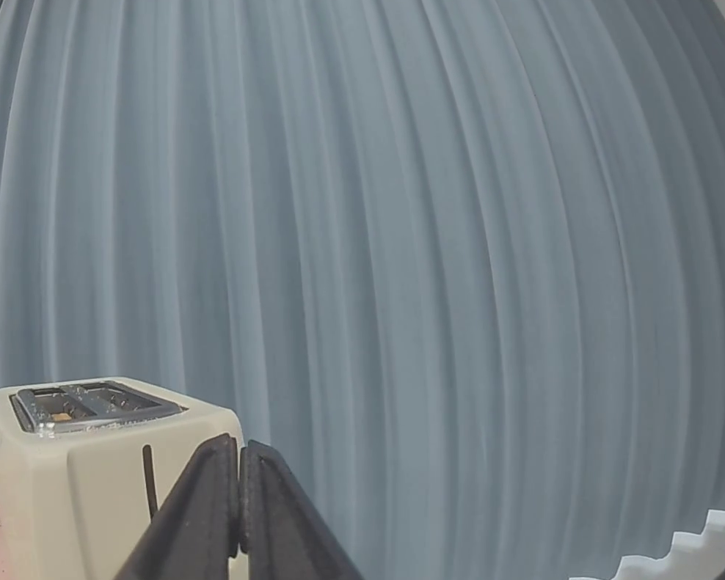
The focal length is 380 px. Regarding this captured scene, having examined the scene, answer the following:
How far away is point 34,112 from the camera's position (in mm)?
837

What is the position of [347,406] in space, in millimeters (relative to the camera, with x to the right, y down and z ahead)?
(-28, 280, 919)

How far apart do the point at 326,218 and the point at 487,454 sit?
72.7 centimetres

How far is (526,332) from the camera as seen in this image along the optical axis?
99.3cm

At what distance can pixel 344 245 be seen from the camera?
941mm

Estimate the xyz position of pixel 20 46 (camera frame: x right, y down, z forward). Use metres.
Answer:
(-1.194, -0.904, 0.836)

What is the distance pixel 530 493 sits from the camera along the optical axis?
978 millimetres

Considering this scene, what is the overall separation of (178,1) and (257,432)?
1.312m

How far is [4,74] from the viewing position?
80.5 cm

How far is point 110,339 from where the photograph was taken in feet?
2.693

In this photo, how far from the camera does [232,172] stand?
2.992 ft

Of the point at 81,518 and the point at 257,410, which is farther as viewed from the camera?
the point at 257,410

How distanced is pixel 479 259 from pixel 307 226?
17.58 inches

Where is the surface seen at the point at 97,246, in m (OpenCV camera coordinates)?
(-0.697, -0.108, 0.843)

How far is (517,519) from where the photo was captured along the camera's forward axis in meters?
0.974

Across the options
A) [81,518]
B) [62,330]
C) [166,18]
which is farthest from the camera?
[166,18]

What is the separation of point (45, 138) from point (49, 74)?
0.836 ft

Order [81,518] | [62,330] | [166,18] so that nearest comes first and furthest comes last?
[81,518], [62,330], [166,18]

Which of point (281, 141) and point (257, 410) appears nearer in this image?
point (257, 410)

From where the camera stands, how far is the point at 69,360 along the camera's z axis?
81.2cm

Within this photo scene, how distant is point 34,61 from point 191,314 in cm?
107.9

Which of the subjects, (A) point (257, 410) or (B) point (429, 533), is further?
(B) point (429, 533)

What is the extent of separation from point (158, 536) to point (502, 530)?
46.39 inches
